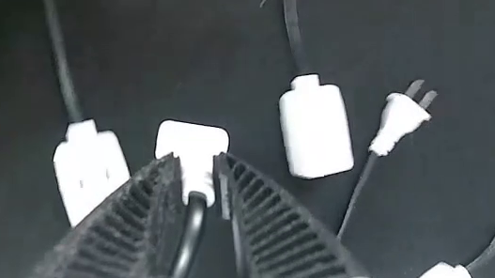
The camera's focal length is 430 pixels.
### Can u tell how long the white plug at pixel (x=316, y=134) is
2.3 in

### Before I do anything, I need to know how wide the white plug at pixel (x=316, y=134) is.
1.5 in

### camera to the white plug at pixel (x=316, y=134) distance pls
9.3 in

